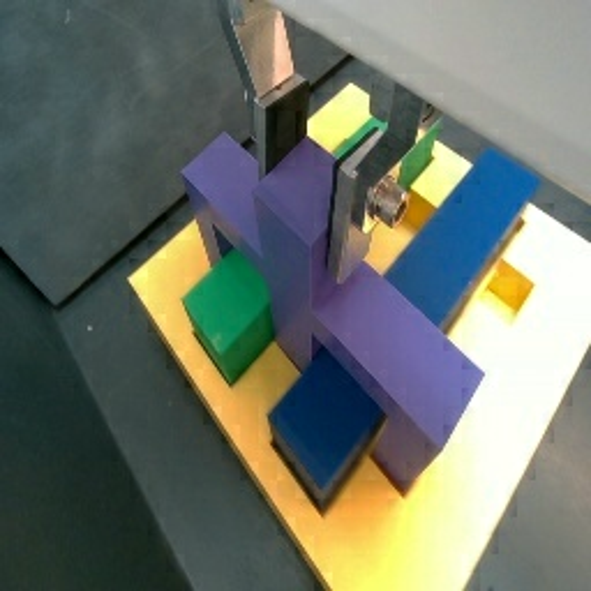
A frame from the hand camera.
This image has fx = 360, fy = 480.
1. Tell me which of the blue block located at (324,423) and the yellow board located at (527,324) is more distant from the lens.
yellow board
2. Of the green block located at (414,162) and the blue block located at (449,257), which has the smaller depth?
blue block
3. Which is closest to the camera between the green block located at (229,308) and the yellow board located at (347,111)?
green block
